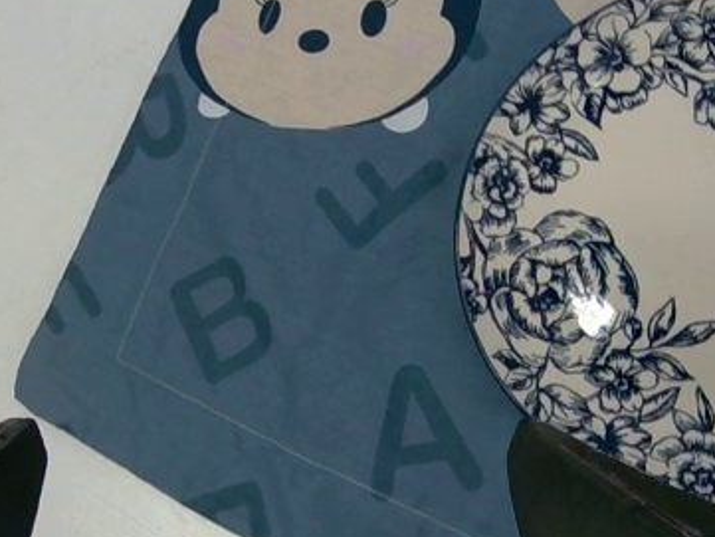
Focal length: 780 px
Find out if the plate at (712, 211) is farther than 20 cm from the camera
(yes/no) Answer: Yes.
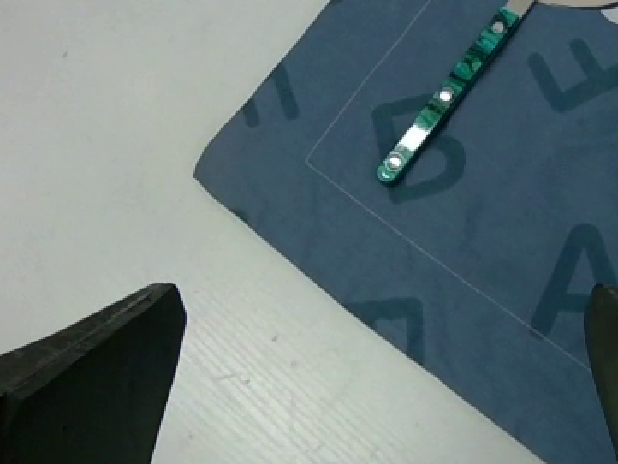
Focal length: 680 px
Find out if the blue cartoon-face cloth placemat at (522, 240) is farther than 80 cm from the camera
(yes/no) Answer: No.
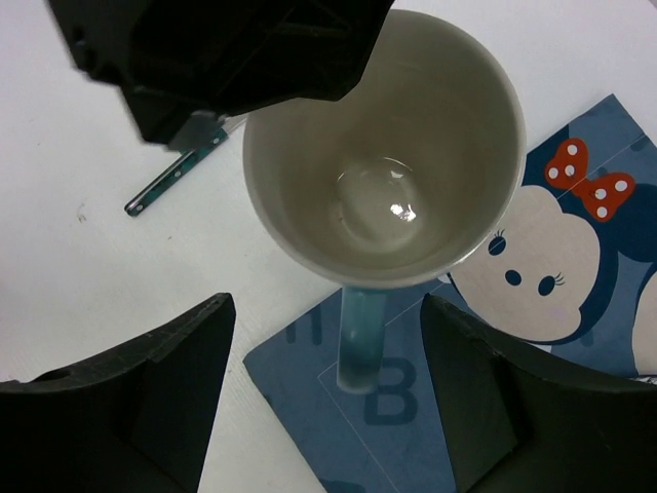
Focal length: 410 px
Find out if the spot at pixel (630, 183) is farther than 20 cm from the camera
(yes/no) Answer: Yes.
